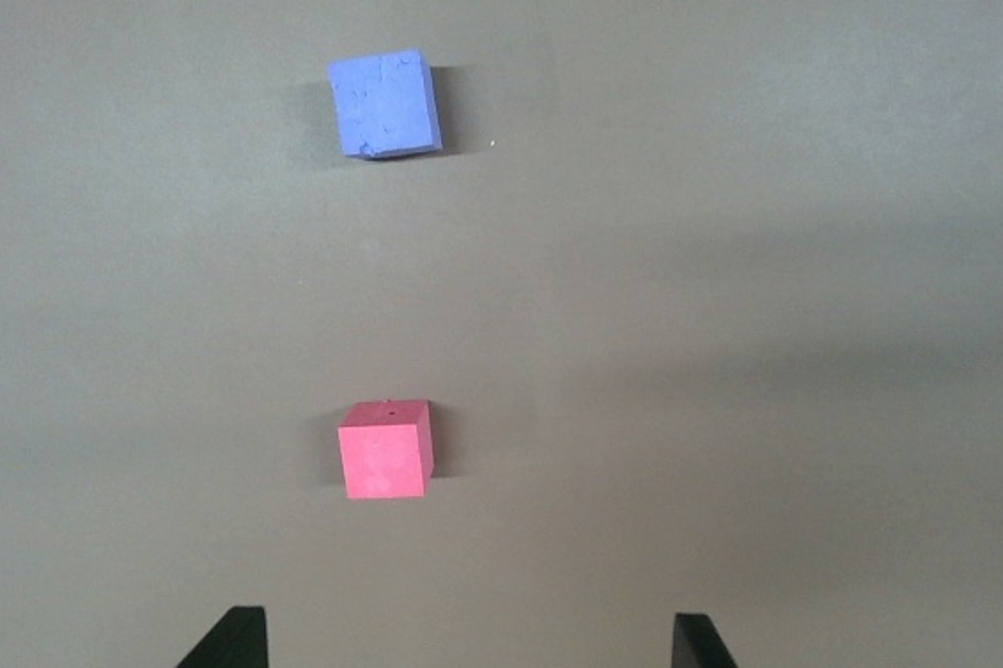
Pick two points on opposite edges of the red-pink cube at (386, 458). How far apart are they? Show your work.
True size ≈ 7.8 cm
Edge pixels: (382, 401), (390, 496)
Size in the image = √((390 - 382)² + (496 - 401)²) = 95 px
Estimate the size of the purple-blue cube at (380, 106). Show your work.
True size ≈ 6.3 cm
Edge pixels: (338, 113), (432, 98)
Size in the image = √((432 - 338)² + (113 - 98)²) = 95 px
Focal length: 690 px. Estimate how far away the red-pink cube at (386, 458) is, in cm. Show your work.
Depth = focal length × true size / size in the image = 690 × 7.8 / 95 = 56.7 cm
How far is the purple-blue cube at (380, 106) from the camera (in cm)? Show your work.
Depth = focal length × true size / size in the image = 690 × 6.3 / 95 = 45.8 cm
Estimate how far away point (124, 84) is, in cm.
49.9
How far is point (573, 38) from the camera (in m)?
0.488
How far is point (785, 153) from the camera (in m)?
0.509
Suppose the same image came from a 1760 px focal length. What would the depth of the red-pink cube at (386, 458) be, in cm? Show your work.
Depth = focal length × true size / size in the image = 1760 × 7.8 / 95 = 144.5 cm
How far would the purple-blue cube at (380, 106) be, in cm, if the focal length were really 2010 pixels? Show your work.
Depth = focal length × true size / size in the image = 2010 × 6.3 / 95 = 133.3 cm
